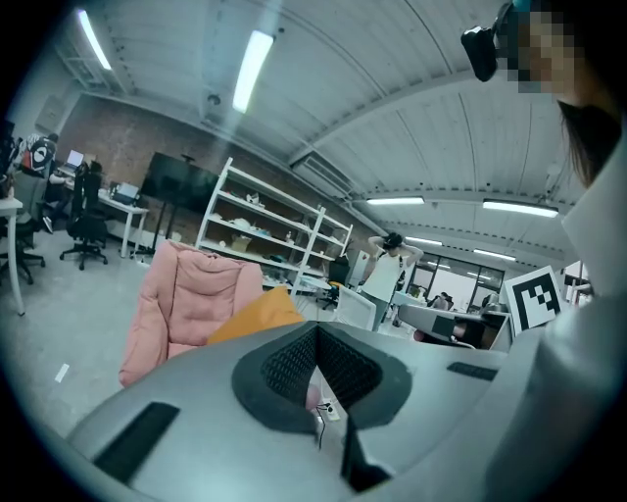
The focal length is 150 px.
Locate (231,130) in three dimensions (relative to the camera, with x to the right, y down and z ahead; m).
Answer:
(-1.683, -2.350, 2.256)

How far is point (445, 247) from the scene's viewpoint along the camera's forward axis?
4.63 meters

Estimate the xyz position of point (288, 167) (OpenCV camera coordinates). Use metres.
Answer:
(-0.614, -1.812, 3.026)

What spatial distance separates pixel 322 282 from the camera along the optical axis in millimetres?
2173

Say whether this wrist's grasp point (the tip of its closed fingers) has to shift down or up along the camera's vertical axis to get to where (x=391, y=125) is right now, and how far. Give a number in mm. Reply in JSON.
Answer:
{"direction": "up", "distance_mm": 1646}

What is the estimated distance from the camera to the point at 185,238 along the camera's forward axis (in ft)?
7.37

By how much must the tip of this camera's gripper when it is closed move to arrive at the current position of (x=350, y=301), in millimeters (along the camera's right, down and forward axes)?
(317, 452, 1240)

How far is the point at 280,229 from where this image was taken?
330.0cm

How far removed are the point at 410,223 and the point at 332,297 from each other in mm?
3452

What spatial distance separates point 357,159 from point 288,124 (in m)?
1.35

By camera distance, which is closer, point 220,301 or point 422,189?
point 220,301

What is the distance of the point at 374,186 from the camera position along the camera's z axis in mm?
3146

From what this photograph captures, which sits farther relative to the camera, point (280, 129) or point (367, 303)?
point (280, 129)

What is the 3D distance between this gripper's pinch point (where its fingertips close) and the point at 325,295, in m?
3.74

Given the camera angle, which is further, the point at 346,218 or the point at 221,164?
the point at 346,218

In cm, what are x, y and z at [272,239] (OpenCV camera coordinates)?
(-78.4, -16.1, 261.9)

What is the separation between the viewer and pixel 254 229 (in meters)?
2.45

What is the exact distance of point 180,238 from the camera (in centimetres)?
219.3

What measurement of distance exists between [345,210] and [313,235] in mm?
1789

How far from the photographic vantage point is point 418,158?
178.2 cm

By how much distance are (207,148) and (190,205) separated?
1224 millimetres

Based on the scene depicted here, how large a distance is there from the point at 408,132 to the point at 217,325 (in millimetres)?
2668

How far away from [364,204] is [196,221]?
14.130 feet

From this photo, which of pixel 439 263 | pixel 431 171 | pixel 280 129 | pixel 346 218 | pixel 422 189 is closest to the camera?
pixel 431 171

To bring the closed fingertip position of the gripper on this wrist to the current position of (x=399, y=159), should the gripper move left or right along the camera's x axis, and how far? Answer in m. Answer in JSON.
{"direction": "right", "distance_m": 1.337}

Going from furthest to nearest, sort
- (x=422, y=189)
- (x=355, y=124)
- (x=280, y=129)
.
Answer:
(x=422, y=189) > (x=280, y=129) > (x=355, y=124)

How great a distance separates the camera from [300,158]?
2.84m
